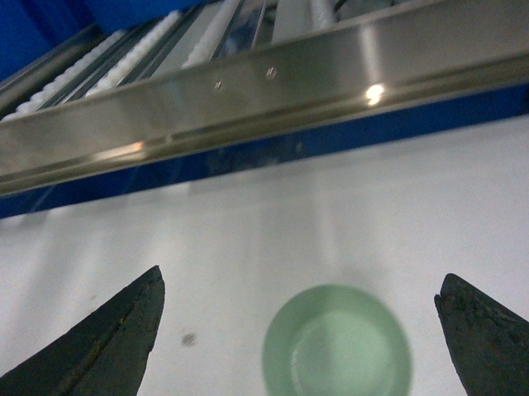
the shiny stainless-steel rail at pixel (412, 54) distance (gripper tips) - 30.1 cm
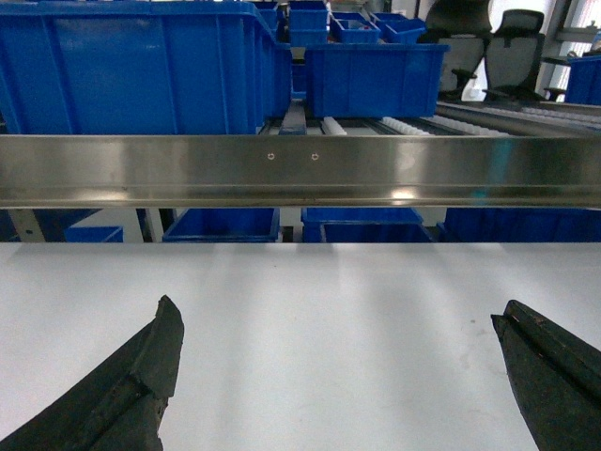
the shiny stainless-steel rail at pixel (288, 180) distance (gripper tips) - 43.2 cm
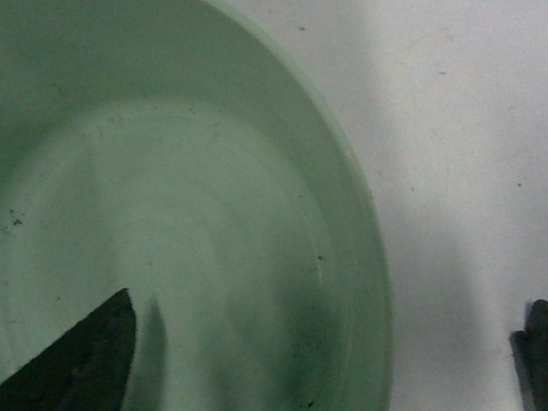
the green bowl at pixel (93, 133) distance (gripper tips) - 7.6 cm
